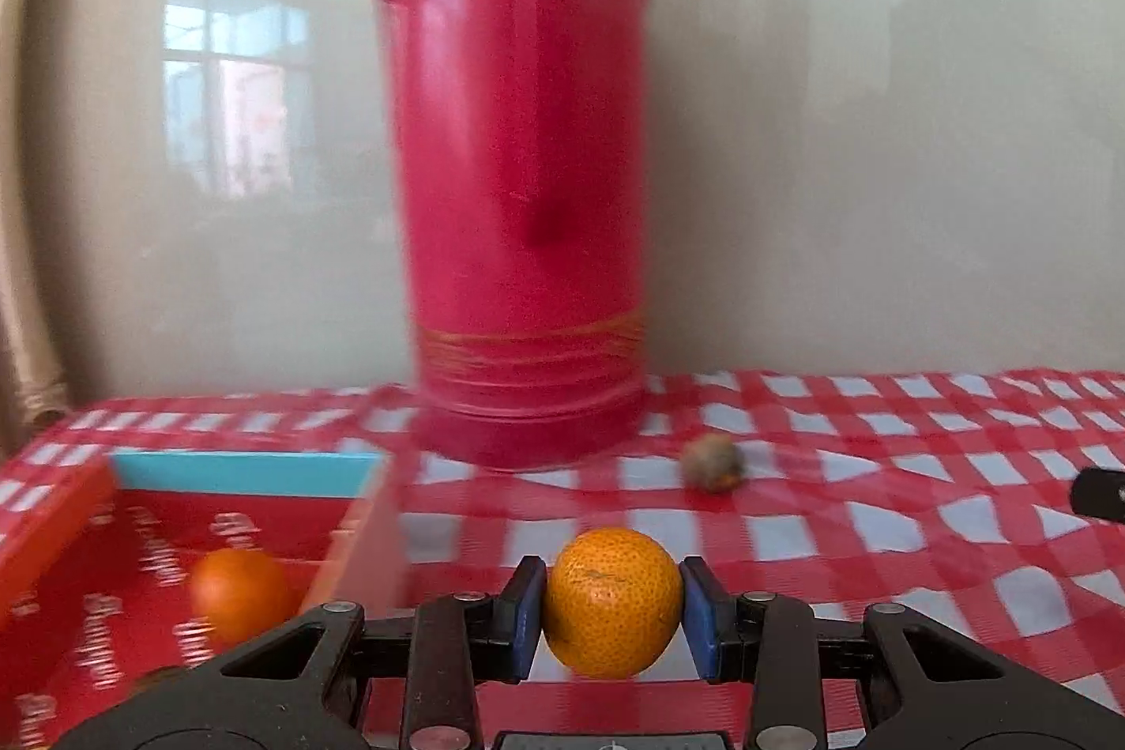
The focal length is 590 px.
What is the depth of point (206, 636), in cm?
19.6
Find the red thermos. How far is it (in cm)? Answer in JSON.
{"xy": [528, 199], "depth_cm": 25.2}
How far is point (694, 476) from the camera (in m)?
0.300
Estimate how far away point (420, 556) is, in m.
0.256
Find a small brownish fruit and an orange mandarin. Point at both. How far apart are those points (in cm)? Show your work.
Small brownish fruit: pixel (713, 464), depth ≈ 29.2 cm
Orange mandarin: pixel (612, 598), depth ≈ 12.0 cm
Gap in the image plane ≈ 5.4 cm
Depth gap = 29.2 − 12.0 = 17.2 cm
Distance = √(gap in the image plane² + depth gap²) = √(5.4² + 17.2²) = 18.0 cm
